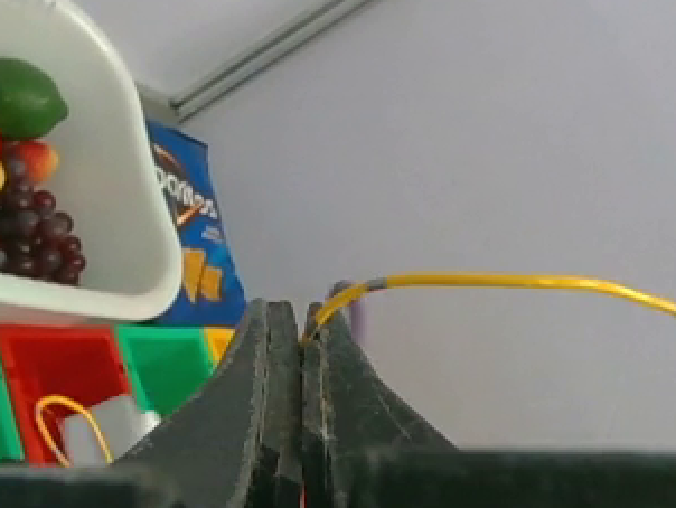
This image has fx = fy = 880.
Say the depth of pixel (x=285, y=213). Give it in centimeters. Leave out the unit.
106.8
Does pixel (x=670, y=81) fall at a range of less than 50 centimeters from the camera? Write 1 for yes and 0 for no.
0
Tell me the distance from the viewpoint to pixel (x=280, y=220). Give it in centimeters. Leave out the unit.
106.9
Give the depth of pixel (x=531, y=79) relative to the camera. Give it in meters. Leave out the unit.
0.955
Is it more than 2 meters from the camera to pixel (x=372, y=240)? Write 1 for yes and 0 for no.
0
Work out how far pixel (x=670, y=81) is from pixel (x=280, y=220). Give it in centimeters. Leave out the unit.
46.4
